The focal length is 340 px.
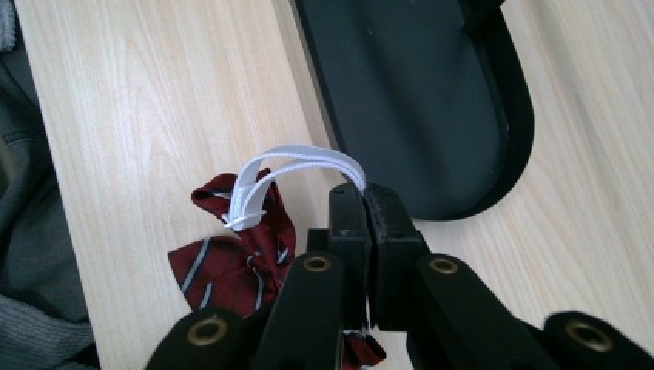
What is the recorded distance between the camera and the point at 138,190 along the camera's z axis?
24.0cm

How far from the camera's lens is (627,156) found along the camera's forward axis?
11.52 inches

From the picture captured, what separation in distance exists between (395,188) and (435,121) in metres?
0.066

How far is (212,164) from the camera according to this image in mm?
250

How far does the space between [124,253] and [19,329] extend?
163 millimetres

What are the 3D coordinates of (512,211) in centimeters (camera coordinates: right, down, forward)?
(15.4, 2.1, 27.4)

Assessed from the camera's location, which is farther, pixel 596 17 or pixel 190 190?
pixel 596 17

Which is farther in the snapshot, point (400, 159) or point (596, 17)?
point (596, 17)

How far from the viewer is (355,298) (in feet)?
0.260

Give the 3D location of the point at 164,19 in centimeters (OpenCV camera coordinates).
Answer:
(-12.6, -13.0, 25.9)

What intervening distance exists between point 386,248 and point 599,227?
30.1 cm

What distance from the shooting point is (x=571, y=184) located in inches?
11.16

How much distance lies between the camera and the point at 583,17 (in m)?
0.305

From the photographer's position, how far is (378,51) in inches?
10.76

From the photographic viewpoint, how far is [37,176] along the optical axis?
320 millimetres

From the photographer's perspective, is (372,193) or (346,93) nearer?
(372,193)

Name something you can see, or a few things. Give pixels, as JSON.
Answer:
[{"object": "small white clip", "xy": [246, 221]}]

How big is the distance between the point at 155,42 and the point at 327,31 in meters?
0.135
